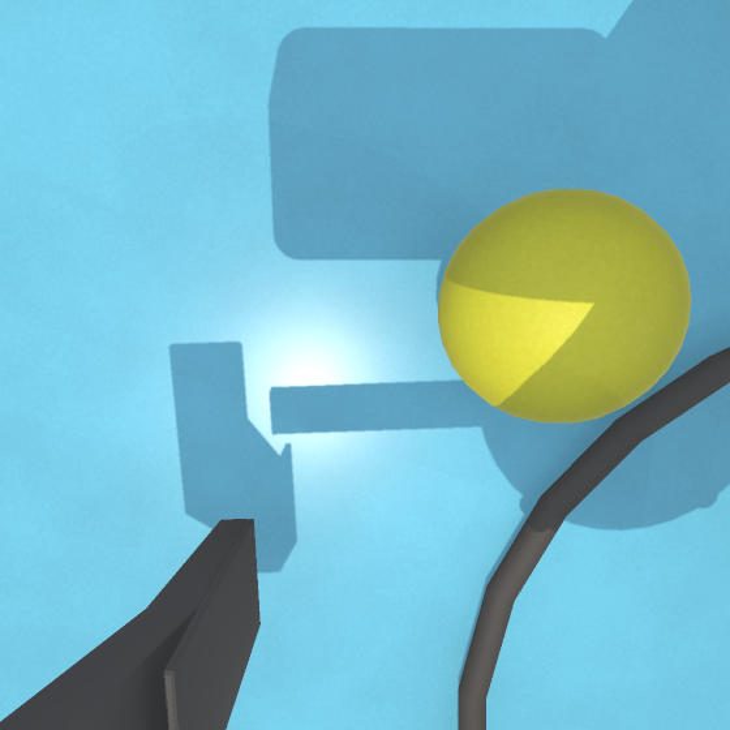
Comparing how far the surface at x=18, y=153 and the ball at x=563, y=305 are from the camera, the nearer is the ball at x=563, y=305.
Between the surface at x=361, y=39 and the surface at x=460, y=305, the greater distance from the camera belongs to the surface at x=361, y=39.
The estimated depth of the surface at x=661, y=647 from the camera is 11 centimetres.
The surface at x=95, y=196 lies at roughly 10 centimetres from the camera.
